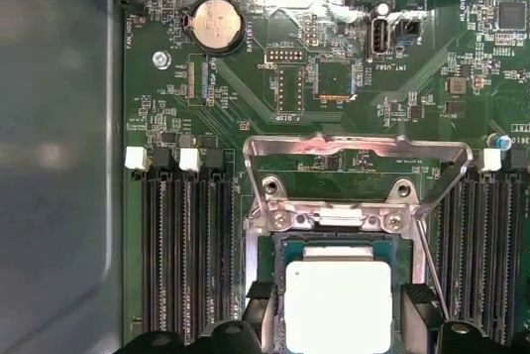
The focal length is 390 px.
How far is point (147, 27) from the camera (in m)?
0.16
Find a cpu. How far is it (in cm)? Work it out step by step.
Position in the image: (337, 311)
Edges: (284, 312), (391, 312)
Span in the image = 391 - 284 = 107 px
Real span ~ 4.3 cm
Distance = focal length * real span / span in the image = 390 * 4.3 / 107 = 15.7 cm
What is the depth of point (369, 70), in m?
0.17
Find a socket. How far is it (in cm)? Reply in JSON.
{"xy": [337, 244], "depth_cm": 15.9}
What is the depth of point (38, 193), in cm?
11.8
